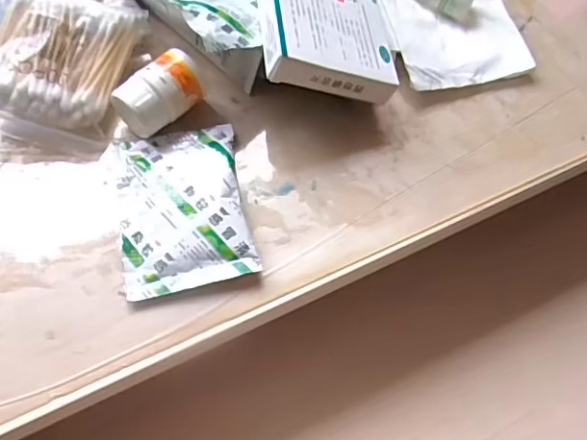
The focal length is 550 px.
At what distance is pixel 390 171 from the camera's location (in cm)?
31.9

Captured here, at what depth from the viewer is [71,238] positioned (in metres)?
0.29

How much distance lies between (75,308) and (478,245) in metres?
0.27

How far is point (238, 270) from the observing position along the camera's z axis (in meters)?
0.28

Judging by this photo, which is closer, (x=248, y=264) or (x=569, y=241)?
(x=248, y=264)

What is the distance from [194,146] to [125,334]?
0.11 m

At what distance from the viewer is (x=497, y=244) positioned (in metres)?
0.39

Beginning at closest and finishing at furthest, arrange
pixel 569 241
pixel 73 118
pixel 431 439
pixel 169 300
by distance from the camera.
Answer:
pixel 169 300 → pixel 73 118 → pixel 431 439 → pixel 569 241

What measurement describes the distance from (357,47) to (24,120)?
0.19 meters

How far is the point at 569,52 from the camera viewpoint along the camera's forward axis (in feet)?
1.19

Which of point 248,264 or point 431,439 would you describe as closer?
point 248,264

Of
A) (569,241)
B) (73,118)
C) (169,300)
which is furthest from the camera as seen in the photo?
(569,241)

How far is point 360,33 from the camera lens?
0.32m

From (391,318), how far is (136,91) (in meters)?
0.21

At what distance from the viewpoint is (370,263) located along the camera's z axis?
11.62 inches

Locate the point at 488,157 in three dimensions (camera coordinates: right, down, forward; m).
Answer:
(0.116, -0.038, 0.326)

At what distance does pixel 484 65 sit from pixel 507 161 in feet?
0.22

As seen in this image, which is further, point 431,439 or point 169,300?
point 431,439

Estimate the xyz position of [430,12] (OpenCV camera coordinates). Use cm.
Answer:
(9.1, -13.8, 36.3)

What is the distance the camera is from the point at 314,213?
0.30 meters

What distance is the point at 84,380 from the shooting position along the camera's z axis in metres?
0.26

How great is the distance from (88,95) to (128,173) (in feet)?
0.17

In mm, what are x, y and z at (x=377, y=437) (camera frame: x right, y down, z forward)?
(54, 139, 349)
